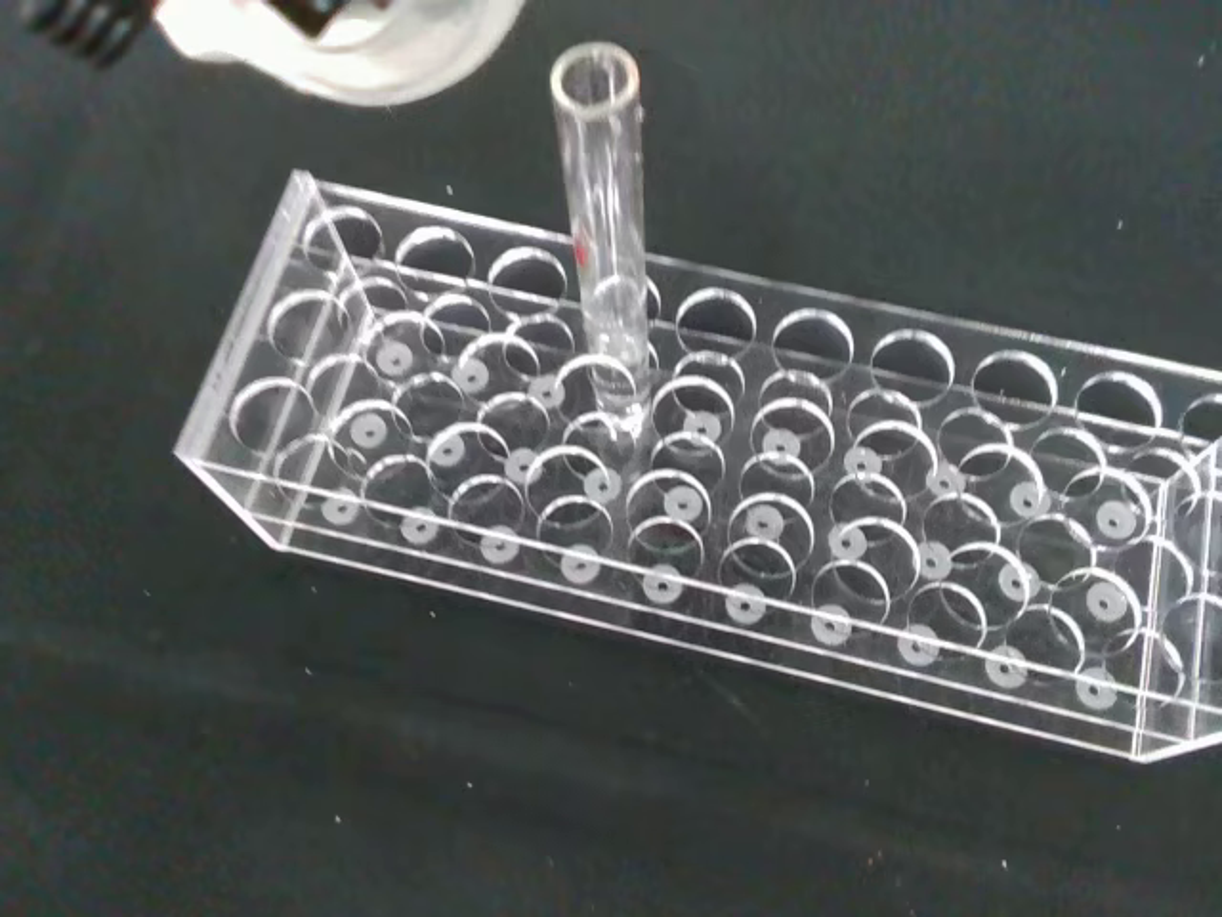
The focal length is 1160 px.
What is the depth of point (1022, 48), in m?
0.399
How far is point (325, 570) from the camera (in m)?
0.333
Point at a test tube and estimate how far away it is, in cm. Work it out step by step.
Position in the image: (602, 230)
Edge pixels: (574, 245), (644, 238)
Size in pixels = sqrt((644 - 574)^2 + (245 - 238)^2) = 70 px
True size ≈ 1.5 cm
Depth = focal length * true size / size in pixels = 1160 * 1.5 / 70 = 24.9 cm
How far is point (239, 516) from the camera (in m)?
0.307
